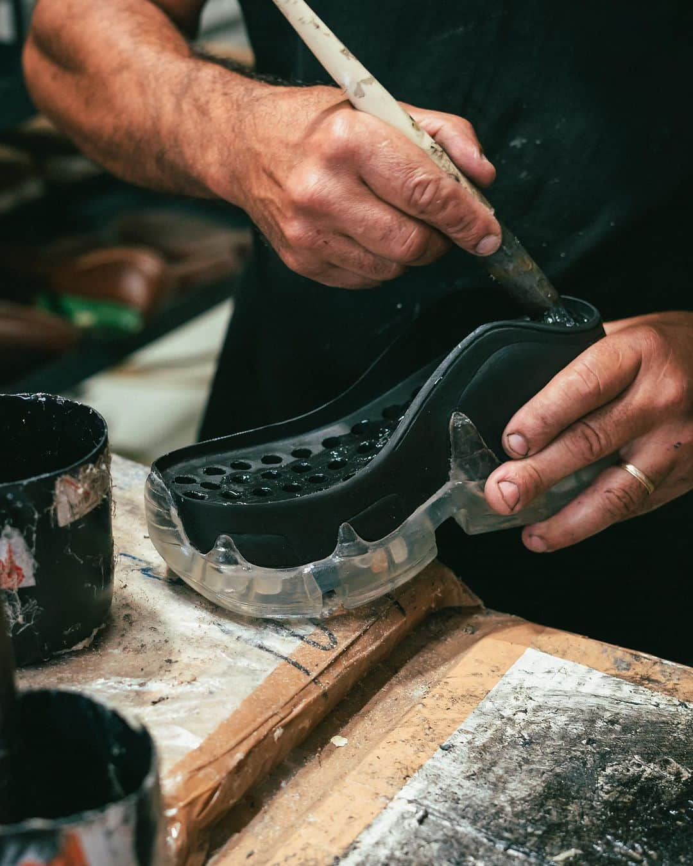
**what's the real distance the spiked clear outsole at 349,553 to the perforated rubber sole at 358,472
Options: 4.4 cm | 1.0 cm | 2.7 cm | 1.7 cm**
4.4 cm

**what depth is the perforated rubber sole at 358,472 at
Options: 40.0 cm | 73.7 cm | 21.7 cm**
73.7 cm

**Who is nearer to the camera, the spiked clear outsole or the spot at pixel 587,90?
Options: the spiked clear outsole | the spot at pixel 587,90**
the spiked clear outsole

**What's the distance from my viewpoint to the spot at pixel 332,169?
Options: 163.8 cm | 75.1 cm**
75.1 cm

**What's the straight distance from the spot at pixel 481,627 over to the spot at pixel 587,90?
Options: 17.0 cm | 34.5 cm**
34.5 cm

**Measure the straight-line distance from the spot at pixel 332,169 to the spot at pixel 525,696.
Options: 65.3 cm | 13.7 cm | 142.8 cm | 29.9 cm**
29.9 cm

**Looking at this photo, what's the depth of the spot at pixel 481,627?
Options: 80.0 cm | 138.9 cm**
80.0 cm

